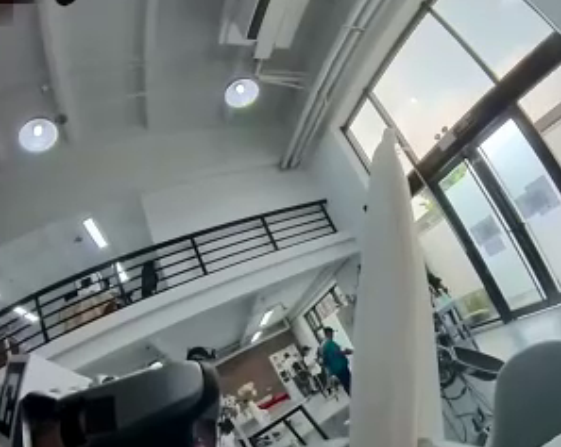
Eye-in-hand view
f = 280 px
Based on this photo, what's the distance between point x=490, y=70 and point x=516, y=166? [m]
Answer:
Approximately 1.25 m.
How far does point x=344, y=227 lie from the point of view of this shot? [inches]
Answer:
Approximately 214 in.
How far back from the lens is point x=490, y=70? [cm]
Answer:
Approximately 277 cm.
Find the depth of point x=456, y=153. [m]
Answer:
Approximately 3.33 m.
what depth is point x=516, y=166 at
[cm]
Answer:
Approximately 266 cm.
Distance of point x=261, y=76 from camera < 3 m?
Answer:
No.
